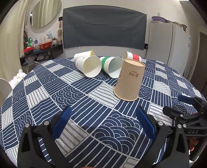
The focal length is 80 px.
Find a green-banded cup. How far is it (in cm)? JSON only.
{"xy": [112, 66], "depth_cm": 30.6}
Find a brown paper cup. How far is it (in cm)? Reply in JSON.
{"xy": [130, 80], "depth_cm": 16.0}
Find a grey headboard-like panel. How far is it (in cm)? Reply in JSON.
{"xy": [103, 27], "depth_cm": 81.6}
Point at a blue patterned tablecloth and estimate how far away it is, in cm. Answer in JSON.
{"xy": [64, 93], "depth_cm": 19.7}
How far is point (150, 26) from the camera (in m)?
0.793
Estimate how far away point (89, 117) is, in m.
0.143
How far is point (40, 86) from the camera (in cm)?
21.0
